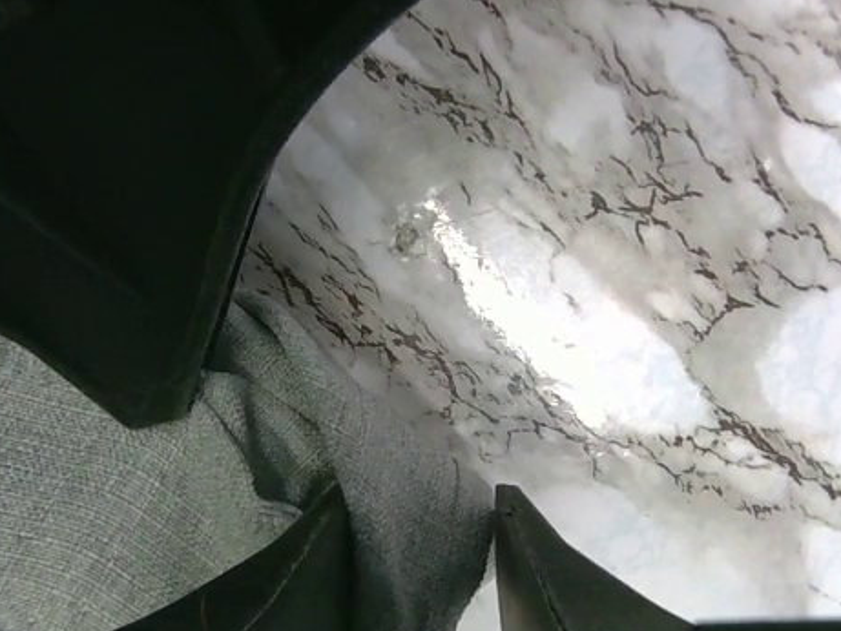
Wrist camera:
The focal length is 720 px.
my fingertips and the cloth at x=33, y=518, less than 100 millimetres apart? (yes/no) yes
